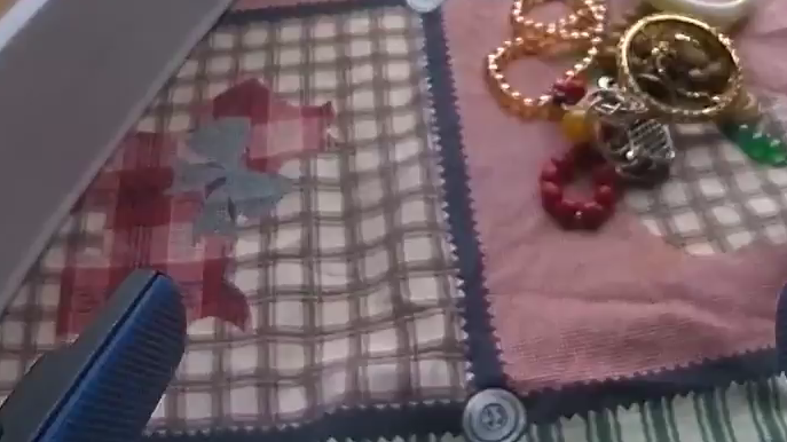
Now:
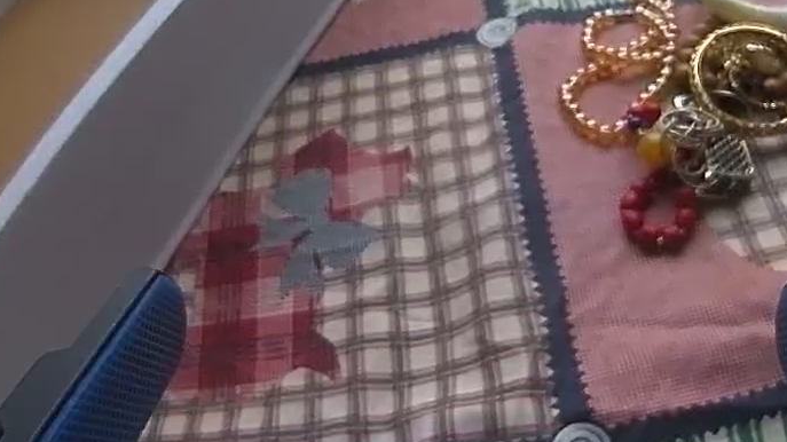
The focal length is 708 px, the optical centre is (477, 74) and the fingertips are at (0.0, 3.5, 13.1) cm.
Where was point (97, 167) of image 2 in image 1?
[17, 94]
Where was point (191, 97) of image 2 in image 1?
[117, 32]
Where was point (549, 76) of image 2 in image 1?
[476, 45]
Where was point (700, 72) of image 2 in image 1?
[627, 56]
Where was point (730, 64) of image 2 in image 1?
[657, 51]
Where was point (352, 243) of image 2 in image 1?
[268, 193]
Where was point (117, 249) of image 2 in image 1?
[28, 185]
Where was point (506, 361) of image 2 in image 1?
[422, 322]
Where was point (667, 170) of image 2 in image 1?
[589, 146]
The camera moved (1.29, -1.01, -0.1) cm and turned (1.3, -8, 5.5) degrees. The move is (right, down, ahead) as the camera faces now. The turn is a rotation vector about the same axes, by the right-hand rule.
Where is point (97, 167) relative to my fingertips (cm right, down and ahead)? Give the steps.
In image 1: (17, 94)
Lens distortion: too large to triangulate
Depth ≈ 26.8 cm
Right of the camera ≈ -16.1 cm
Down from the camera ≈ 4.0 cm
From the fingertips = (right, down, depth) − fingertips = (-16.1, 4.0, 26.8) − (0.0, 3.5, 13.1) = (-16.1, 0.5, 13.7) cm
Would the fingertips close on that exact spot? no
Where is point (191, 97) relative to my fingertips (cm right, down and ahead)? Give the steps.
In image 1: (117, 32)
Lens distortion: too large to triangulate
Depth ≈ 32.0 cm
Right of the camera ≈ -13.7 cm
Down from the camera ≈ 1.1 cm
From the fingertips = (right, down, depth) − fingertips = (-13.7, 1.1, 32.0) − (0.0, 3.5, 13.1) = (-13.7, -2.4, 18.9) cm
Would the fingertips close on that exact spot? no
